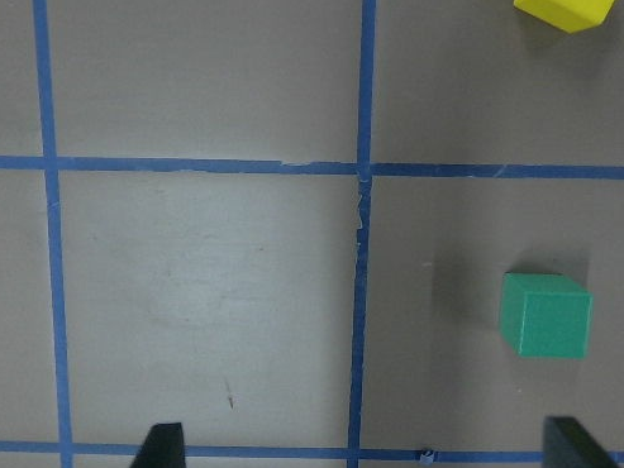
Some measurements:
**What's the actual width across the green block near (544,307)?**
Just about 6.2cm.

**Guess how far the green block near (544,307) is from the lens.**
41.5cm, roughly.

